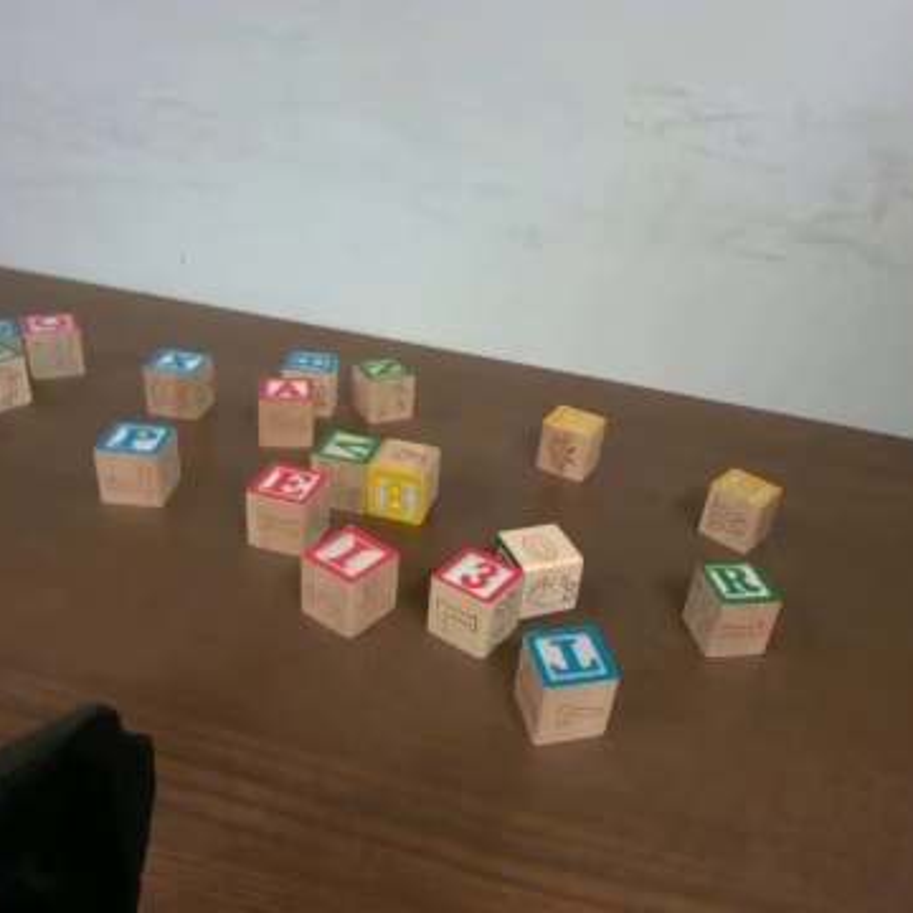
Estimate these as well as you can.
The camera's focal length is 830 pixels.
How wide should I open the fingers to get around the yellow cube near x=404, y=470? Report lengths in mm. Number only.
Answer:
35
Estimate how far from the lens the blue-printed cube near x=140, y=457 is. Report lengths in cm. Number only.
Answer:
39.6
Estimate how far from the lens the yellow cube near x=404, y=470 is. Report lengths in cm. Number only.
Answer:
42.0
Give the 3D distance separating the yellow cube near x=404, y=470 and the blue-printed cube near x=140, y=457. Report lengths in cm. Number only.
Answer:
12.7
